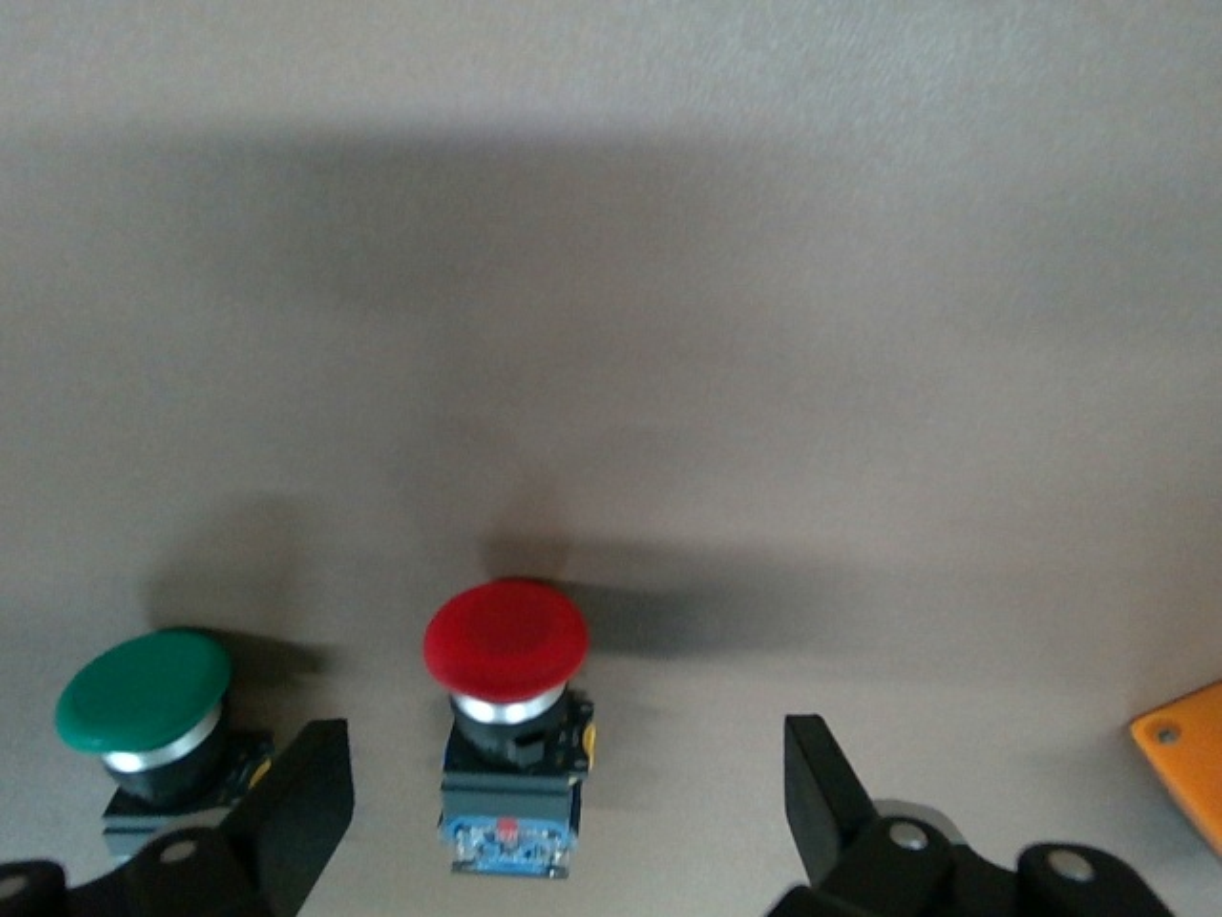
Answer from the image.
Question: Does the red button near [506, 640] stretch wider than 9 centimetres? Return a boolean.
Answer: False

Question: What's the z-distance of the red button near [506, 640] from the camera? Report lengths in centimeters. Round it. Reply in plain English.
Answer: The camera sees the red button near [506, 640] at a depth of 17 centimetres.

